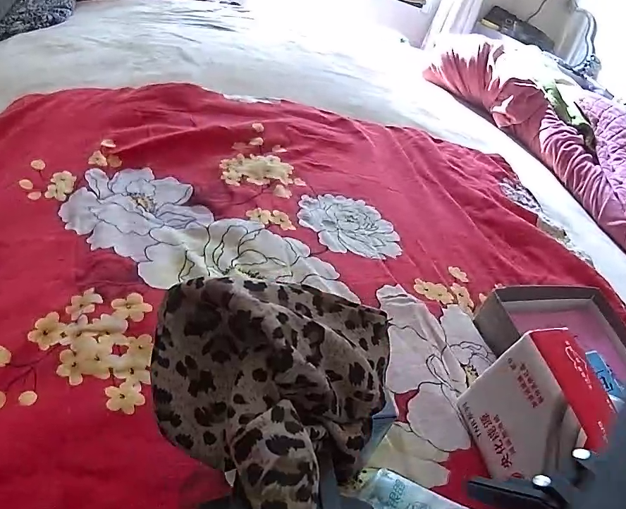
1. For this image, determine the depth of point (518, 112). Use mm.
It's about 984 millimeters away.
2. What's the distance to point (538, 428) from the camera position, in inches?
Around 9.0 inches.
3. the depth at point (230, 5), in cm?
Looks like 145.6 centimeters.
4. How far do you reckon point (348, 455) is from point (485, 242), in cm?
~44.1 centimeters
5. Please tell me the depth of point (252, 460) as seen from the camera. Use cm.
The depth is 8.9 centimeters.
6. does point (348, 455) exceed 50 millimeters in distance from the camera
yes
